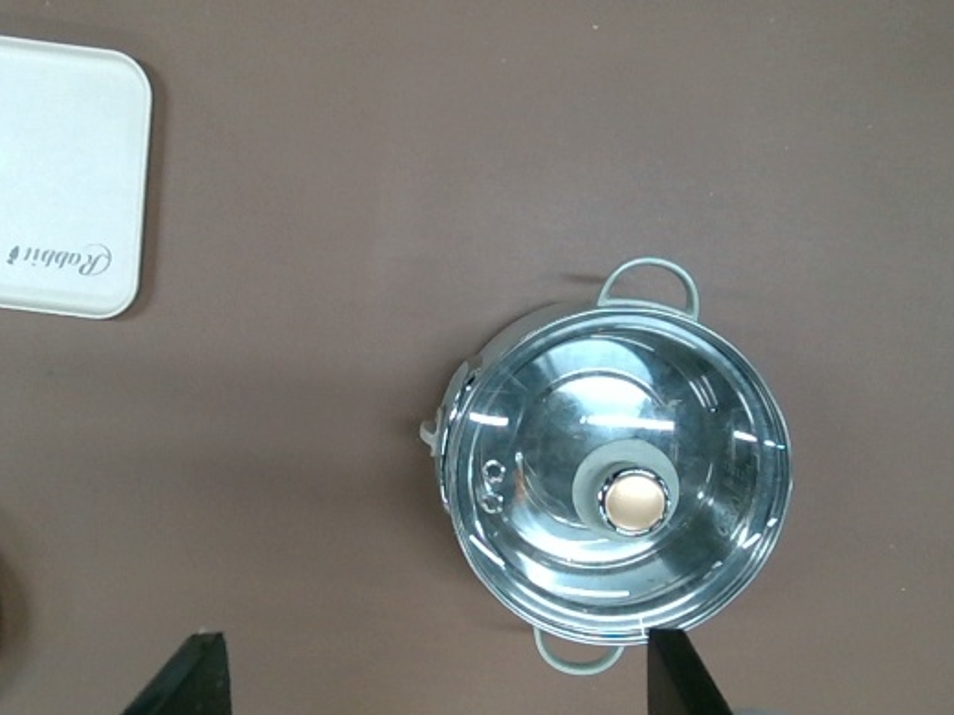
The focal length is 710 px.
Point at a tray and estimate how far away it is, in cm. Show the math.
Location: (2, 169)
Edges: (5, 307), (26, 39)
Size in pixels = √((26 − 5)² + (307 − 39)²) = 269 px
True size ≈ 22.6 cm
Distance = focal length × true size / size in pixels = 710 × 22.6 / 269 = 59.7 cm
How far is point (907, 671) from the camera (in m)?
0.662
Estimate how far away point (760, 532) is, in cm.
52.3
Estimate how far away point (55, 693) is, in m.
0.655
